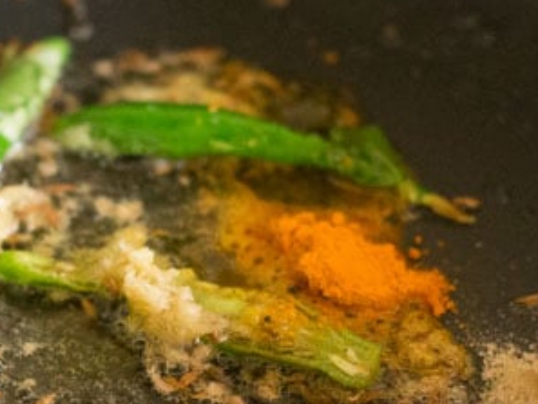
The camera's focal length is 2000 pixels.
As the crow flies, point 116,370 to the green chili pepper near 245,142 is 52mm.
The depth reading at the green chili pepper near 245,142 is 333mm.
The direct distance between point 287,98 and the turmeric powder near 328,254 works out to 50mm.
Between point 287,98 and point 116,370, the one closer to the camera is point 116,370.
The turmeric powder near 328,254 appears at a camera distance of 310mm.
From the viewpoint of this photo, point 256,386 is 301mm away.
